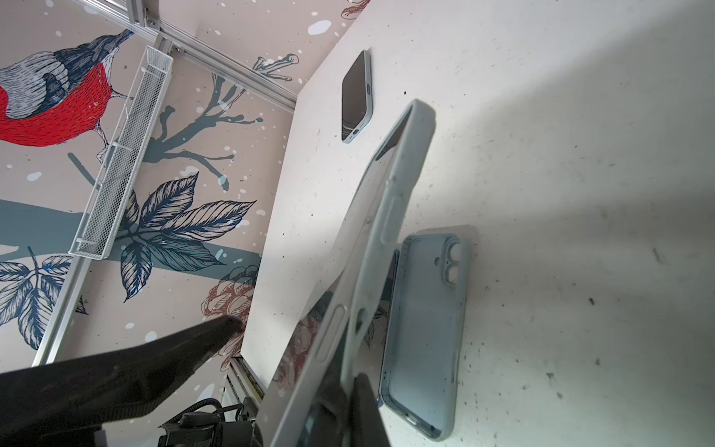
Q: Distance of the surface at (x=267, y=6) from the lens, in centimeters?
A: Approx. 61.6 cm.
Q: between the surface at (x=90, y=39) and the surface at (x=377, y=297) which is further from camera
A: The surface at (x=90, y=39).
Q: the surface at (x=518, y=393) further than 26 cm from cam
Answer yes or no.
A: No.
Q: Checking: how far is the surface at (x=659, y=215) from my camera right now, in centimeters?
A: Approx. 14.7 cm.
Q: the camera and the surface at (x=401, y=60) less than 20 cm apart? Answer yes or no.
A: No.
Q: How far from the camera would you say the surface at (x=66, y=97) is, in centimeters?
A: Approx. 60.2 cm.
